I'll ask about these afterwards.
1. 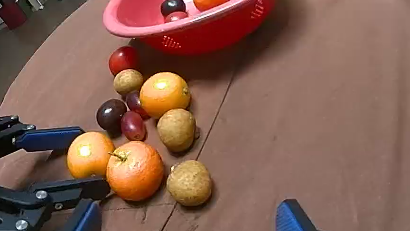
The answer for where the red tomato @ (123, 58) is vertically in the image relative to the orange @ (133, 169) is up.
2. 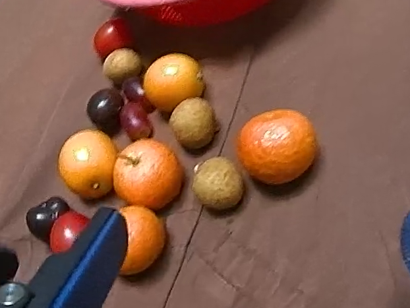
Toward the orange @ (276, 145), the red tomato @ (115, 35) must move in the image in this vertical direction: down.
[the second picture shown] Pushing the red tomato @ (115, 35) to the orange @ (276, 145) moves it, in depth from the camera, closer
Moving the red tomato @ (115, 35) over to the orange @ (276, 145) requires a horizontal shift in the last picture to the right.
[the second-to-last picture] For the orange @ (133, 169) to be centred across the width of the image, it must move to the right.
